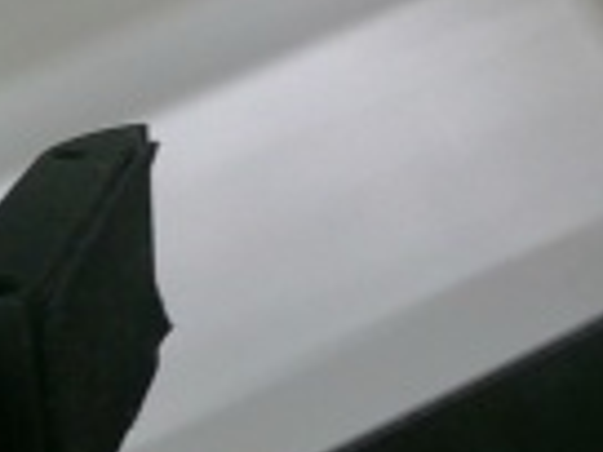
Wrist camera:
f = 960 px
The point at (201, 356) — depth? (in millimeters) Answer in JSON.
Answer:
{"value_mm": 191}
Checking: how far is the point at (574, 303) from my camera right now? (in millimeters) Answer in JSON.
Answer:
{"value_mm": 189}
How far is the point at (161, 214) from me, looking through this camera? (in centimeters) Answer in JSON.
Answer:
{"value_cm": 20.1}
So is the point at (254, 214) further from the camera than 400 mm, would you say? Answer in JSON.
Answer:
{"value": false}
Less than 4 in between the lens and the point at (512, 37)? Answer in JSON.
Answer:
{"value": false}
